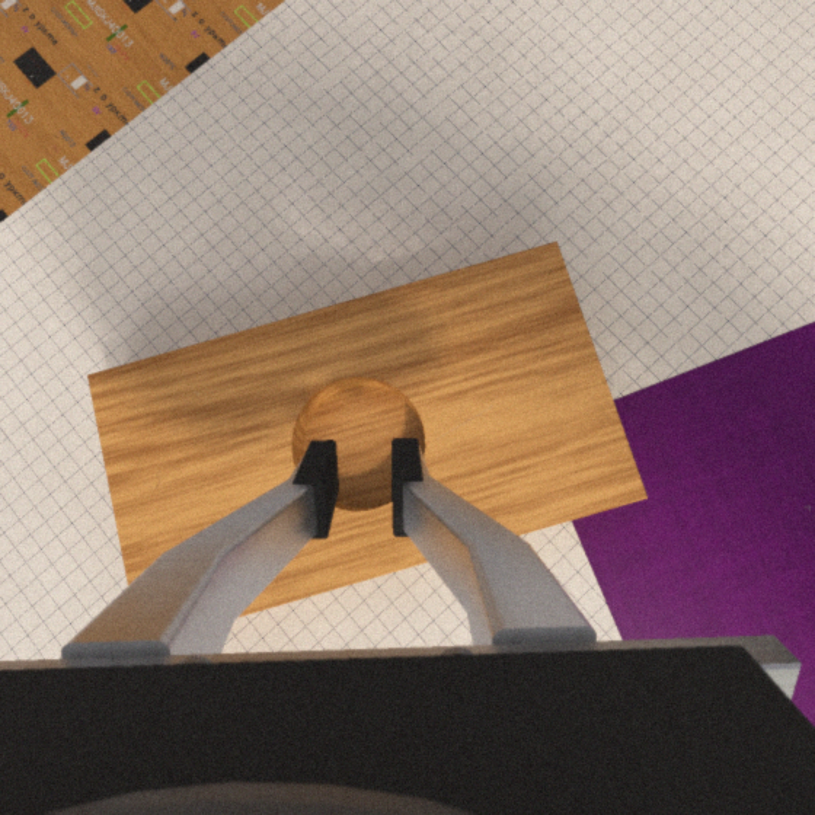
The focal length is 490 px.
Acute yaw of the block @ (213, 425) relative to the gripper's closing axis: 15 degrees
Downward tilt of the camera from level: 82 degrees
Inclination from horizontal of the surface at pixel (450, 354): 0 degrees
